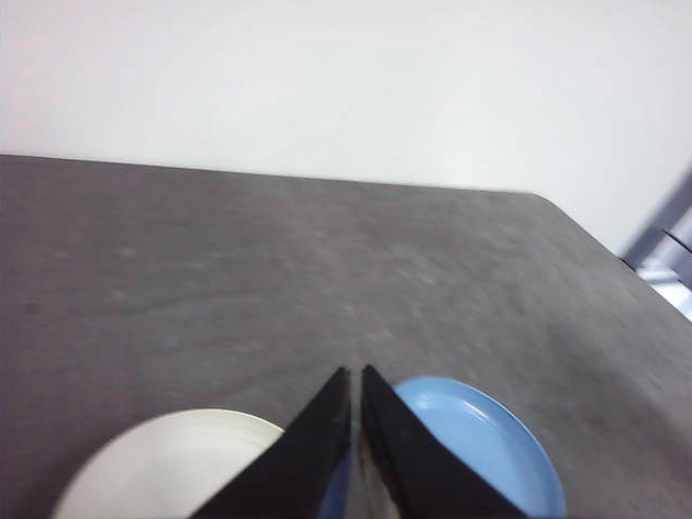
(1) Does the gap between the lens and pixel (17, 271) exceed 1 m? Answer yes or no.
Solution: no
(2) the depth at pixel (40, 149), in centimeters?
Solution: 65.6 cm
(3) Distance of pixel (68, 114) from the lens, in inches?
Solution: 25.2 in
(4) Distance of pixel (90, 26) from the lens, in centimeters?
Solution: 58.5 cm
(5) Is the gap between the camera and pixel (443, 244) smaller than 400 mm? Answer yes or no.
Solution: no
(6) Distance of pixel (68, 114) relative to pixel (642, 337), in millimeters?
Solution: 922 mm
